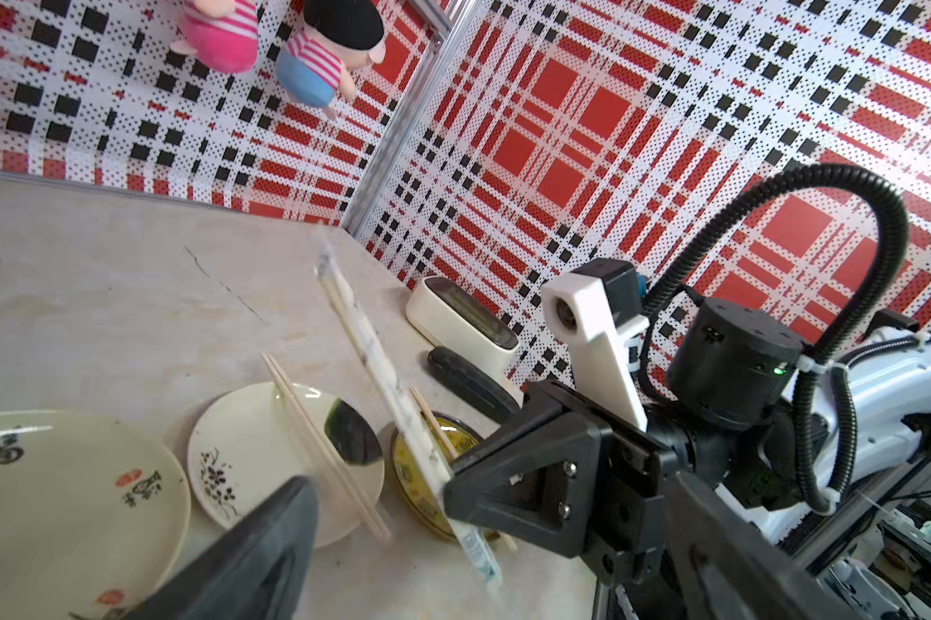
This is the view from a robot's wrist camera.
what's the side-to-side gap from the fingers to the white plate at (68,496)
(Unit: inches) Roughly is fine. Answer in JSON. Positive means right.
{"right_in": -9}
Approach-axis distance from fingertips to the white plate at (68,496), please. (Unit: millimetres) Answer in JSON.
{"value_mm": 78}
